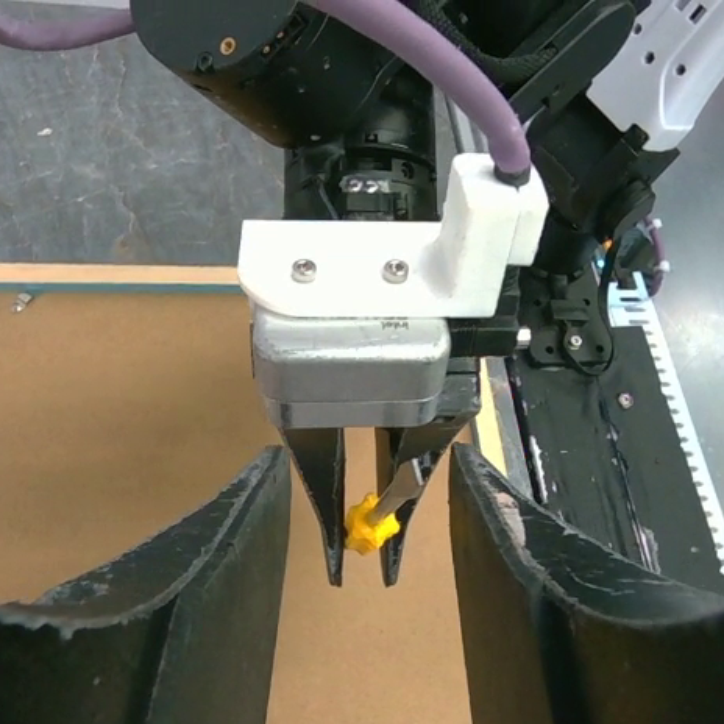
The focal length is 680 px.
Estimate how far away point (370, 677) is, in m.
0.368
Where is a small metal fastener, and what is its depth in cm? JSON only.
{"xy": [303, 269], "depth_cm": 14.6}
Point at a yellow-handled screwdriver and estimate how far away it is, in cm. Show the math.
Pixel: (372, 518)
Edge pixels: (346, 544), (422, 481)
Apparent size = √((422 − 346)² + (544 − 481)²) = 99 px
Actual size ≈ 3.5 cm
Depth = focal length × actual size ÷ apparent size = 680 × 3.5 ÷ 99 = 24.0 cm
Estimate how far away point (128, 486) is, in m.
0.391
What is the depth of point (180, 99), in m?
0.544
